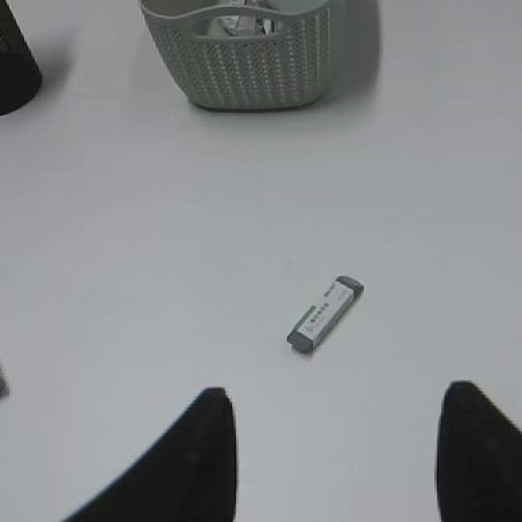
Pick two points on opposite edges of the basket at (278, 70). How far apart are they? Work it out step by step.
Physical size: about 13.2 cm
Opposite edges: (161, 55), (337, 55)
Size in pixels = 337 - 161 = 176 px
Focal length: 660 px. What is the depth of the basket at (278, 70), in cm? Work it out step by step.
Depth = focal length * physical size / size in pixels = 660 * 13.2 / 176 = 49.5 cm
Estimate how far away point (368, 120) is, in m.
0.522
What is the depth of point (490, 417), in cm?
10.3
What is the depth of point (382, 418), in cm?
37.5
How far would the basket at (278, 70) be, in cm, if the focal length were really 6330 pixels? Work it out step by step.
Depth = focal length * physical size / size in pixels = 6330 * 13.2 / 176 = 474.8 cm
